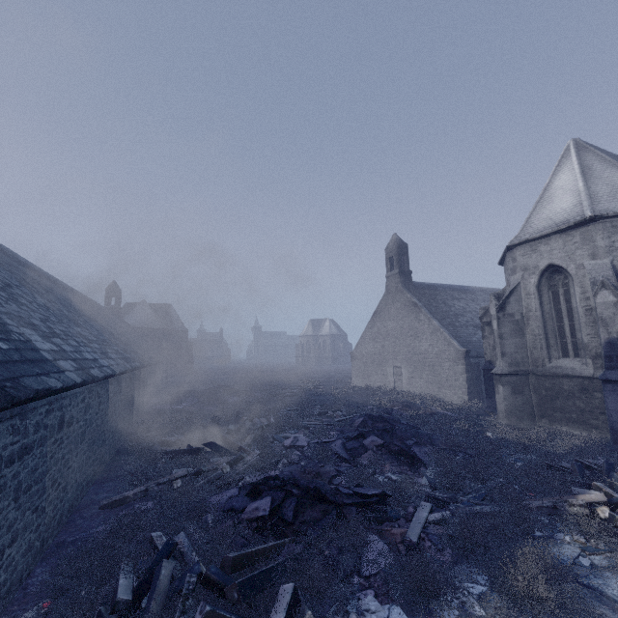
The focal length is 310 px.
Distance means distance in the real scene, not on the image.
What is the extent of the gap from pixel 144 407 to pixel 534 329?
2100 centimetres

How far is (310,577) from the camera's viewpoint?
4246 mm

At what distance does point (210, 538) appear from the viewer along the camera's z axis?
16.4 feet

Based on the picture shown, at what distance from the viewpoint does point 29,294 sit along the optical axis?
32.5 feet

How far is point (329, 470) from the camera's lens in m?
8.07

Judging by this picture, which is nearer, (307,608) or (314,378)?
(307,608)

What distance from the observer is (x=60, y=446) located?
19.4ft

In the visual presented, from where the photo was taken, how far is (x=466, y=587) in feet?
13.4

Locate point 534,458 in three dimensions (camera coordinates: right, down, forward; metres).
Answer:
(5.97, 3.95, 8.18)

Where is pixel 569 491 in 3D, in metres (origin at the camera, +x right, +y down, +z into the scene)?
(5.41, 3.79, 6.43)

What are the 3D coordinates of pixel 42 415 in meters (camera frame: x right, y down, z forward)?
(-4.40, 1.76, 5.10)

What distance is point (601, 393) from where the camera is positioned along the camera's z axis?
10211 millimetres

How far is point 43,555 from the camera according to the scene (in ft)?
17.4

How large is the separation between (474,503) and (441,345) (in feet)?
49.2

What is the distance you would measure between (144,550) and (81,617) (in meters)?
0.90

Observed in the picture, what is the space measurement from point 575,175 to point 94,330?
21184 mm

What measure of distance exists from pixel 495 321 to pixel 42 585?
14456 millimetres

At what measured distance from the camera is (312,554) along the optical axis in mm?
4668

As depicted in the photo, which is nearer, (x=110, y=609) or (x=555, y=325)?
(x=110, y=609)

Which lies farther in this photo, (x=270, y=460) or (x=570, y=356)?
(x=570, y=356)

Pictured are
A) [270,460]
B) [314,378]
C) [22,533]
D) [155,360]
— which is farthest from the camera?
[314,378]

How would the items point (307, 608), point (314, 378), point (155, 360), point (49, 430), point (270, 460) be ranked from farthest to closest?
point (314, 378), point (155, 360), point (270, 460), point (49, 430), point (307, 608)

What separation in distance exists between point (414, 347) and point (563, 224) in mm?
13117
